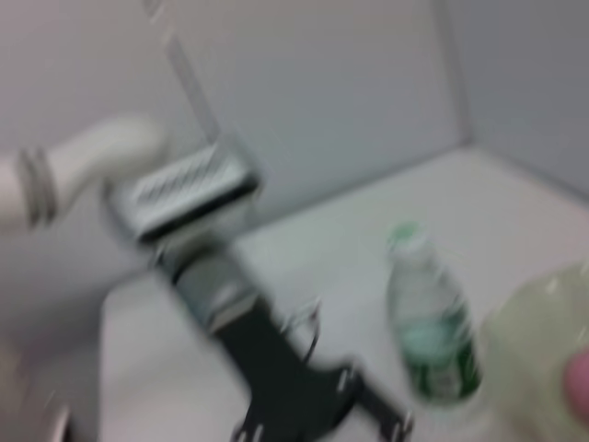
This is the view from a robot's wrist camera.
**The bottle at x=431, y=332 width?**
I'd estimate 5.7 cm.

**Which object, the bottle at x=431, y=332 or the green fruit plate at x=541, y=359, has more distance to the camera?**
The green fruit plate, it's more distant.

